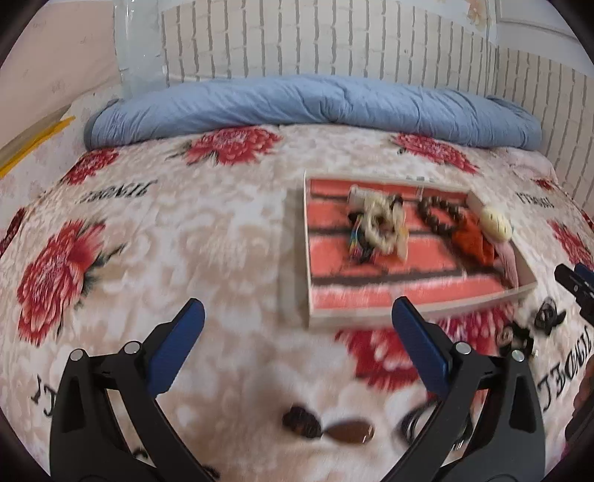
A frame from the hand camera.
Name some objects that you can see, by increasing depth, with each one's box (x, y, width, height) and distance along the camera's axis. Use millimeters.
red brick-patterned box: [304, 173, 233, 155], 232 mm
orange fabric scrunchie: [451, 217, 44, 50], 236 mm
cream scrunchie: [362, 197, 46, 63], 238 mm
brown beaded bracelet: [418, 196, 46, 41], 321 mm

